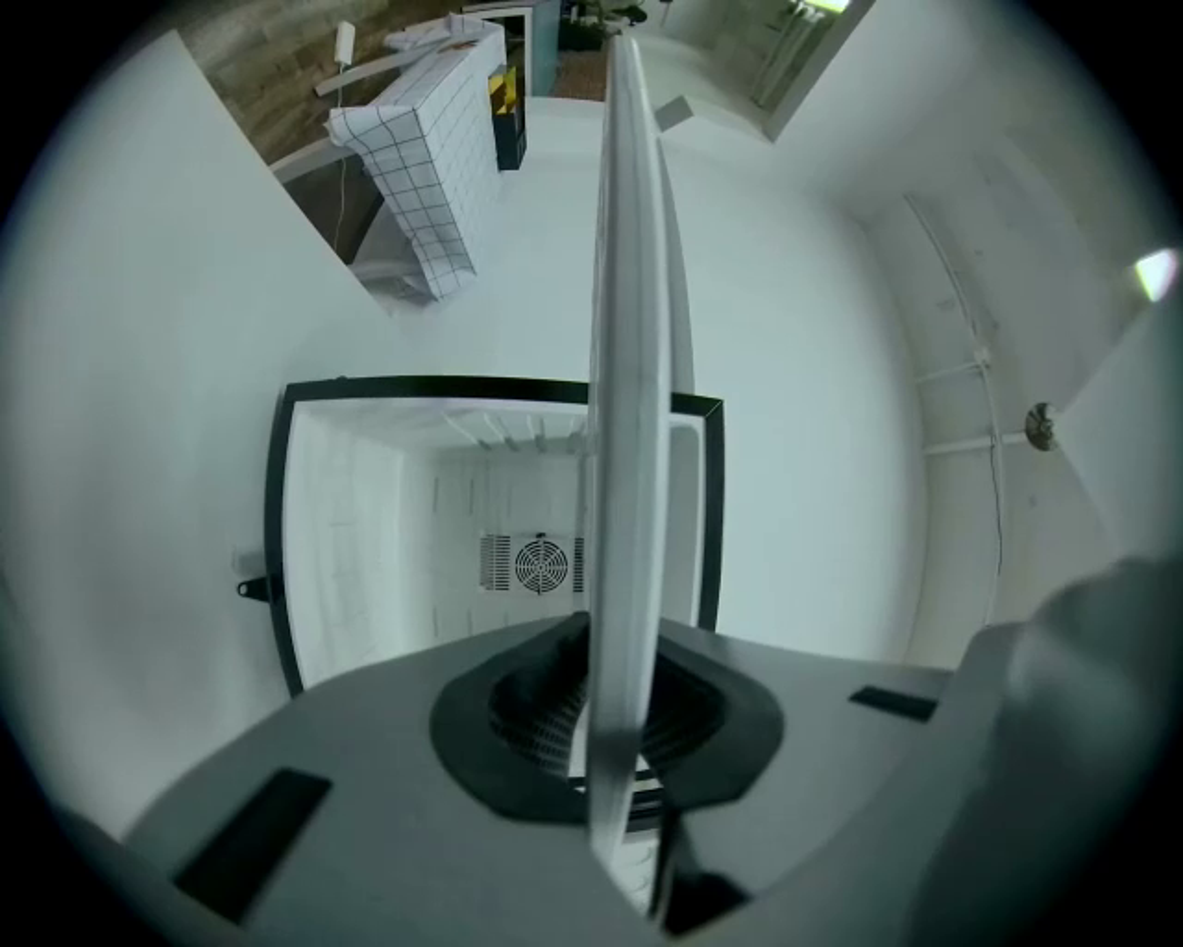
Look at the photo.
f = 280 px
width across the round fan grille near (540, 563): 0.080 m
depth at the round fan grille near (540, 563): 0.428 m
